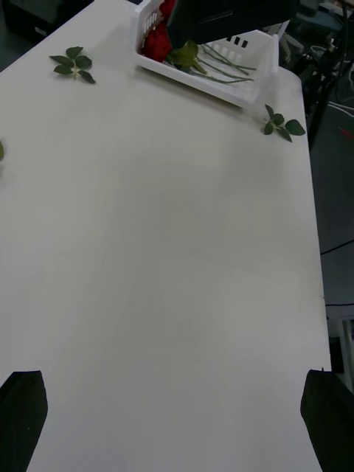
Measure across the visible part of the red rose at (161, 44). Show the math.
Actual size ≈ 6.5 cm
Opposite edges: (147, 36), (170, 50)
Apparent size = √((170 - 147)² + (50 - 36)²) = 27 px
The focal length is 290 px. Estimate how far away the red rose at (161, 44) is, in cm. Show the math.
Distance from the camera = focal length · actual size / apparent size = 290 · 6.5 / 27 = 69.8 cm
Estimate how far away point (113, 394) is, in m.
0.339
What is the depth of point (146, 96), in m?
0.689
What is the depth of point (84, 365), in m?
0.347
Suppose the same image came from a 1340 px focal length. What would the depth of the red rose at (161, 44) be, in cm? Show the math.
Distance from the camera = focal length · actual size / apparent size = 1340 · 6.5 / 27 = 322.6 cm
